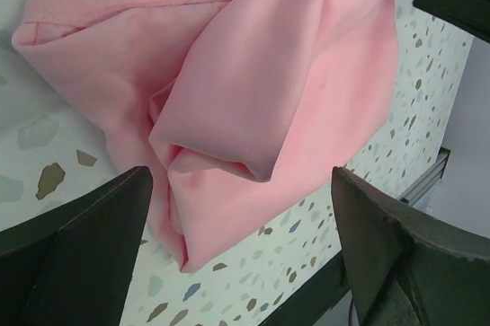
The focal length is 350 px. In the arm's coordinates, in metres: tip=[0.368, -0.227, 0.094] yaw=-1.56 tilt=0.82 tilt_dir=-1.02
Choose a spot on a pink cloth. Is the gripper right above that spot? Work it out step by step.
Pink cloth: pixel (245, 71)
Where the gripper would land: (215, 156)
Gap right in the image ≈ 0.031 m
Gap up in the image ≈ 0.029 m
Image right, in the arm's axes = (cos(yaw), sin(yaw)) = (cos(-1.56), sin(-1.56)) = (0.011, -1.000)
Image up, in the arm's axes = (-sin(yaw), cos(yaw)) = (1.000, 0.011)
Move = gap right × image right + gap up × image up = 0.031 × (0.011, -1.000) + 0.029 × (1.000, 0.011) = (0.029, -0.031) m
Goal = tip + move = (0.368, -0.227) + (0.029, -0.031) = (0.397, -0.258) m
Length of the move = √(0.029² + (-0.031)²) = 0.042 m
Lined up (within 0.02 m)? 0.042 ≥ 0.02, so no
